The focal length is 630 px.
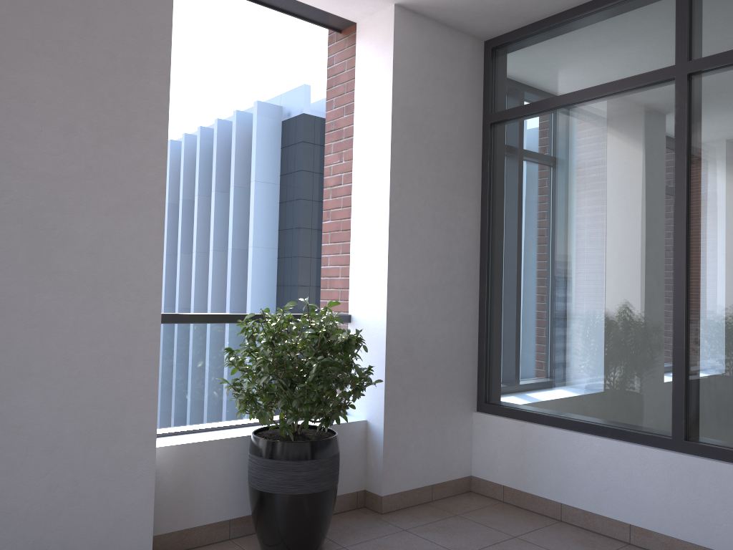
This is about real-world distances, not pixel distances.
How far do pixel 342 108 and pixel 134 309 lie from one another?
196cm

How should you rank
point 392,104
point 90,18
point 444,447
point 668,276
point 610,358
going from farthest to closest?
point 444,447, point 392,104, point 610,358, point 668,276, point 90,18

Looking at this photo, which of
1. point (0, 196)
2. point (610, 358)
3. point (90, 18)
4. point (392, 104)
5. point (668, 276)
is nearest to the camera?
point (0, 196)

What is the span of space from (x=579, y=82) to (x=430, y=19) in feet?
3.16

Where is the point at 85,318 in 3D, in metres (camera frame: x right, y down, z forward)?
(-1.14, 0.18, 2.57)

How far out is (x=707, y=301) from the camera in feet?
9.93

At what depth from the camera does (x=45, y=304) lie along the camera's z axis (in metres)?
2.47

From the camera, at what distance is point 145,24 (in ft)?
8.97

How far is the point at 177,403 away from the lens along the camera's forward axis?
3.16 m

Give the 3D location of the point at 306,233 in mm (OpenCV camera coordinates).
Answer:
(-6028, -4223, 64016)

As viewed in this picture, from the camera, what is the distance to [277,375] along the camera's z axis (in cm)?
286

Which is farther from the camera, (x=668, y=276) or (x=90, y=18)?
(x=668, y=276)

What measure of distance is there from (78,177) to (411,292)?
6.22 ft

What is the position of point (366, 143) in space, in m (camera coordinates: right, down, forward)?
(0.00, -0.78, 3.79)

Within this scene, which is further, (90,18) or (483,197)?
(483,197)

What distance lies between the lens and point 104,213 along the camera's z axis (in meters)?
2.62

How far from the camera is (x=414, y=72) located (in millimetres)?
3743

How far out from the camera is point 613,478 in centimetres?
329

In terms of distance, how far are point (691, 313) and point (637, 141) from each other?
935mm

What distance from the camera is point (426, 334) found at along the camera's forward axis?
12.4 feet

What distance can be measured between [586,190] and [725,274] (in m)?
0.87

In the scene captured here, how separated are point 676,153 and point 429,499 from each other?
2348 mm

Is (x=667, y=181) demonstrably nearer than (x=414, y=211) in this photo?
Yes
